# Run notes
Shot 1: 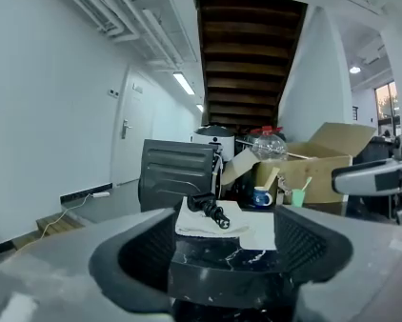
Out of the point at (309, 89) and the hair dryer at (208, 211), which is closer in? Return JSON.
{"answer": "hair dryer at (208, 211)"}
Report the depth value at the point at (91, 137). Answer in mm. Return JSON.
{"answer_mm": 1763}
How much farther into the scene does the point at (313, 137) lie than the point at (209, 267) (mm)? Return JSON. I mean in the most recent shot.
{"answer_mm": 700}
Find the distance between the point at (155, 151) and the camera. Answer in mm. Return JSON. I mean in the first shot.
{"answer_mm": 981}
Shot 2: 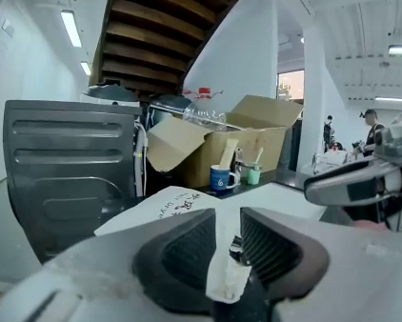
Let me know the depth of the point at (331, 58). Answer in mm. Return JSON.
{"answer_mm": 1698}
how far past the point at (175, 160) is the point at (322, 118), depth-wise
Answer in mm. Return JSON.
{"answer_mm": 753}
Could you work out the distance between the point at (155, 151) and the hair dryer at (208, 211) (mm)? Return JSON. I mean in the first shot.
{"answer_mm": 606}
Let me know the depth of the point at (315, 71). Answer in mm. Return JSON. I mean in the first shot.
{"answer_mm": 1045}
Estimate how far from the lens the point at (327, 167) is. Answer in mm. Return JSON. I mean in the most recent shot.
{"answer_mm": 1201}
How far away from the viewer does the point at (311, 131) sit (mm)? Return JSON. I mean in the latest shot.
{"answer_mm": 1370}
